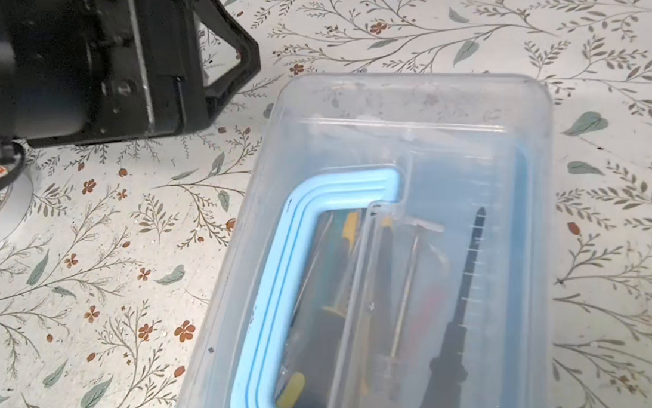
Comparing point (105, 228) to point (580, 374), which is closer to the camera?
point (580, 374)

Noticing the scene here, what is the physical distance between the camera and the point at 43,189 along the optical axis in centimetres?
40.5

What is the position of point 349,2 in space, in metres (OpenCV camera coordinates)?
(0.022, -0.201, 0.463)

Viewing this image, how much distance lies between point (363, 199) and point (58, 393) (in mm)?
291

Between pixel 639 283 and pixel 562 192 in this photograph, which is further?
pixel 562 192

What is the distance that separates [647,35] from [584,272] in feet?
0.696

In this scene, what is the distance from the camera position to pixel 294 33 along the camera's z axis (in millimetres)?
456

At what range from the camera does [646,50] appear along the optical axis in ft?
1.207

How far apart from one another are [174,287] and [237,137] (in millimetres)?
152

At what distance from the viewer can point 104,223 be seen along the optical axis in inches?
14.58

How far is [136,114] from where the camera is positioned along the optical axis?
0.154m

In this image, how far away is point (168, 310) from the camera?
31.4 centimetres

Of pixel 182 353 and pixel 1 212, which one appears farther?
pixel 1 212

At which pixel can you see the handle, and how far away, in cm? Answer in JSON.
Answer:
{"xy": [269, 294], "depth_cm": 17.7}

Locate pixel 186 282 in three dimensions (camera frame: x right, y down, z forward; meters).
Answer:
(-0.120, 0.063, 0.325)

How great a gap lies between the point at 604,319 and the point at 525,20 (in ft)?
0.860

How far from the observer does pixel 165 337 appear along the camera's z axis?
0.303 meters

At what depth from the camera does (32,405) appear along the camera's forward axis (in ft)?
0.949
